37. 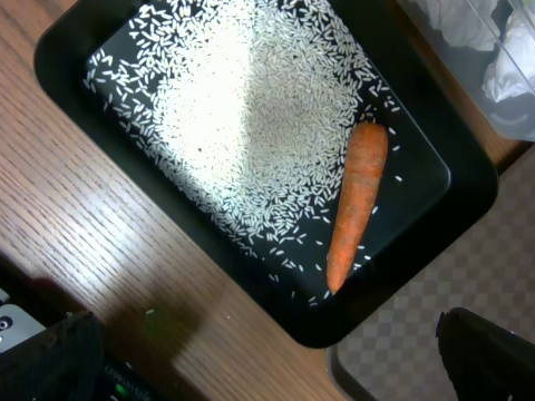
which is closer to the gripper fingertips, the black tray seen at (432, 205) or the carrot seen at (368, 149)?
The carrot
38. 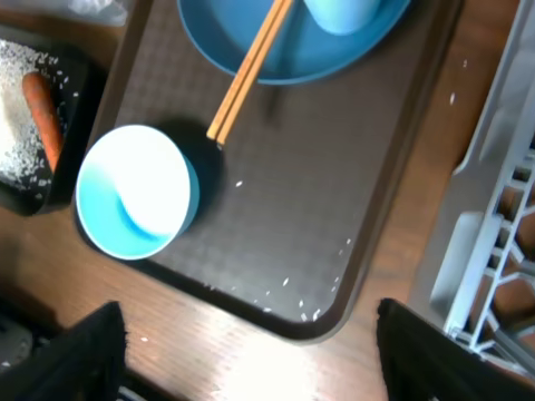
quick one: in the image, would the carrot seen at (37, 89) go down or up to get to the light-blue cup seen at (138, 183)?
Down
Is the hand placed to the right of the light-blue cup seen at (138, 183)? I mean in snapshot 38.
Yes
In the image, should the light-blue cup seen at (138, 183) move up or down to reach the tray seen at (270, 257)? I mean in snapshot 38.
Down
